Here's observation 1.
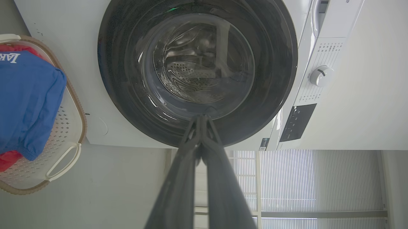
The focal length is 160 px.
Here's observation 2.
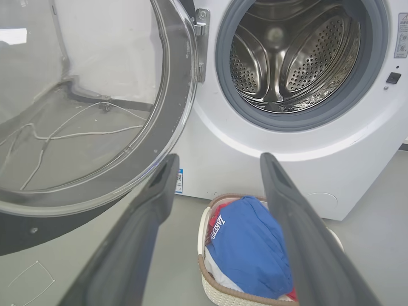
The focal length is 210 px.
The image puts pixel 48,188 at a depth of 268 mm.
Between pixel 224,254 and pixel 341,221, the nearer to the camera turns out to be pixel 224,254.
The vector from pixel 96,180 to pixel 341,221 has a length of 762 mm.
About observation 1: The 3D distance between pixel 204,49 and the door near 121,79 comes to 240 mm.
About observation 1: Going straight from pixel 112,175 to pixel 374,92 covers 1184 mm.
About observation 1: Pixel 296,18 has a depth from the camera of 350 mm.
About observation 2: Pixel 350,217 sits 703 mm from the camera.
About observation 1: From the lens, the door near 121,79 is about 422 mm away.
